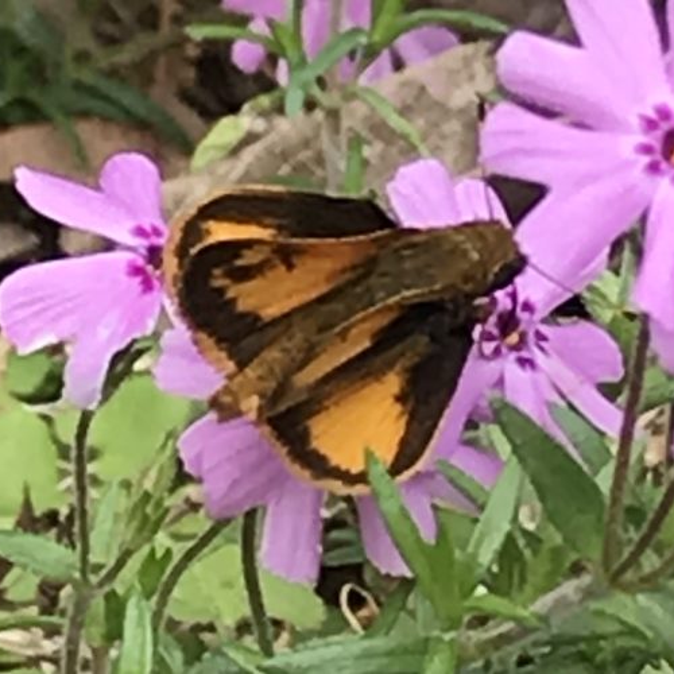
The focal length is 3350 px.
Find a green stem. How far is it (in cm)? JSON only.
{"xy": [626, 448], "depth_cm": 18.3}
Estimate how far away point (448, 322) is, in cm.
18.1
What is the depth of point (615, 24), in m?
0.179
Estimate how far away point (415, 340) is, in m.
0.181
